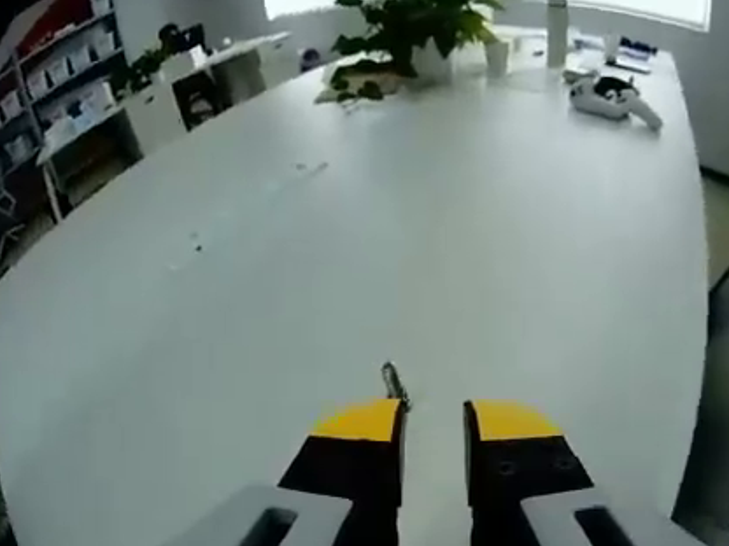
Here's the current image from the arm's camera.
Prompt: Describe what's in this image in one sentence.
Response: A gripper with yellow-tipped jaws is over a big white table with a small metallic item near the jaws, and a leafy plant and some clutter at the far end.

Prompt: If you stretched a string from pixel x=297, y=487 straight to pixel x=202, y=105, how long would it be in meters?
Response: 4.227 m.

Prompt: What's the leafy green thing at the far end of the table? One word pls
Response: Plant

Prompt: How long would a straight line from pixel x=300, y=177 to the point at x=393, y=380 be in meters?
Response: 0.414 m.

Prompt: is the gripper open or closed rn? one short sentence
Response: The gripper is open, with a gap between its jaws.

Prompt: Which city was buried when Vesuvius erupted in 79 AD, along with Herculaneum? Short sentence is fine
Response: Pompeii was buried in that eruption.

